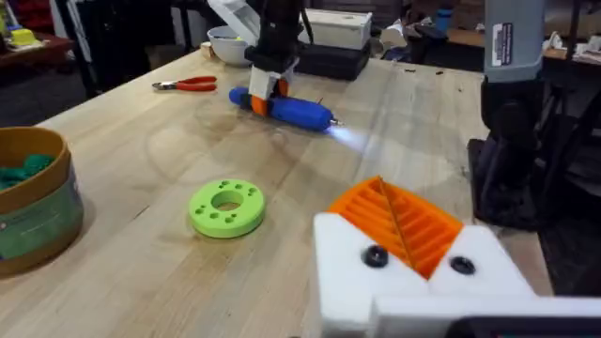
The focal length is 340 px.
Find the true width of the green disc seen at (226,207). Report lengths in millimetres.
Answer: 85 millimetres
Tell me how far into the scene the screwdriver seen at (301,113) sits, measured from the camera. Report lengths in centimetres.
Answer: 57.2 centimetres
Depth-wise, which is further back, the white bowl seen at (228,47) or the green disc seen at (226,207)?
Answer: The white bowl
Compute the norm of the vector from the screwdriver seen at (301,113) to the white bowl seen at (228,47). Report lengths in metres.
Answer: 0.339 metres
